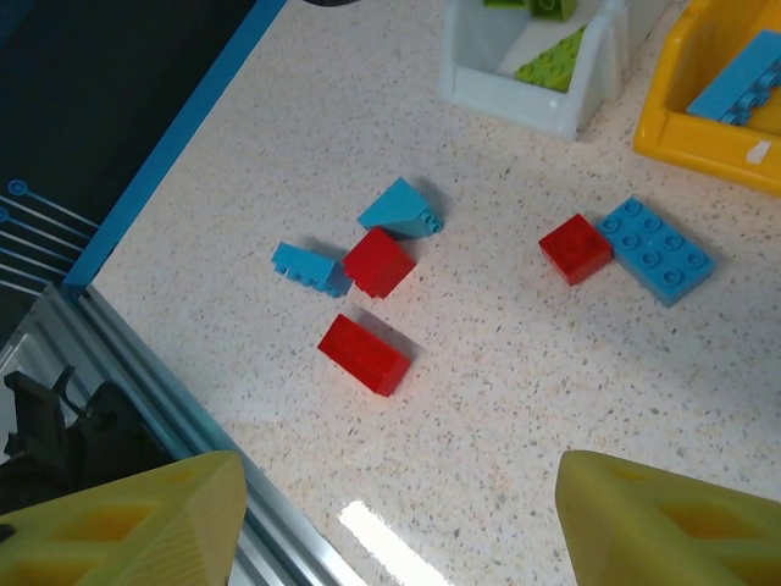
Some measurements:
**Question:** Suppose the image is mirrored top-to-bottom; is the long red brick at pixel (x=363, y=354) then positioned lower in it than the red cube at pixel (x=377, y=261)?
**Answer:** no

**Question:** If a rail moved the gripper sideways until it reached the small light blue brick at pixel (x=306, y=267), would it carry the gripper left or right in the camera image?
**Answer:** left

